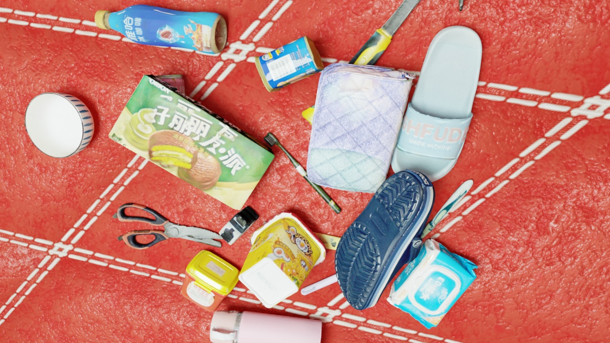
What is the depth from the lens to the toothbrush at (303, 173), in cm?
75.4
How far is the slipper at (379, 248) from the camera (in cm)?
70.3
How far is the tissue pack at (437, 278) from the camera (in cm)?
72.8
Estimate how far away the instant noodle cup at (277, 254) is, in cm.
72.9
